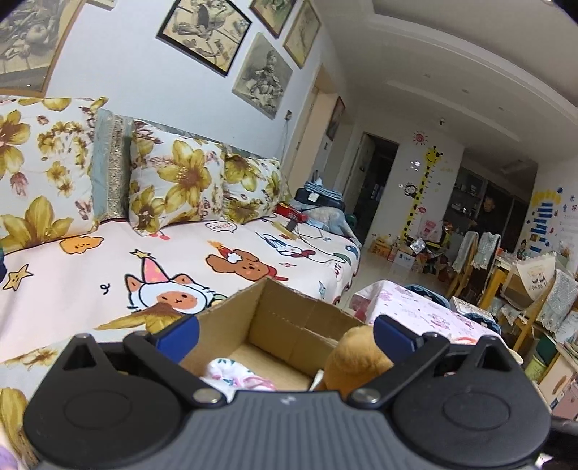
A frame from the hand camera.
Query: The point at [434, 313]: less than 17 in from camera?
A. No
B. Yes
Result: A. No
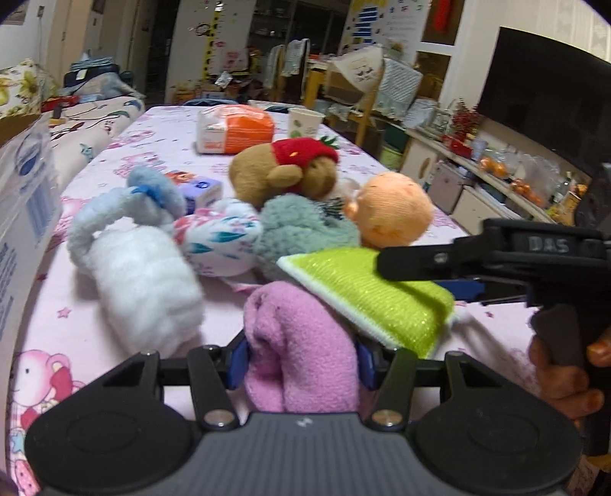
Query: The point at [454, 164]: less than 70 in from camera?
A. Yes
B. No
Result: A. Yes
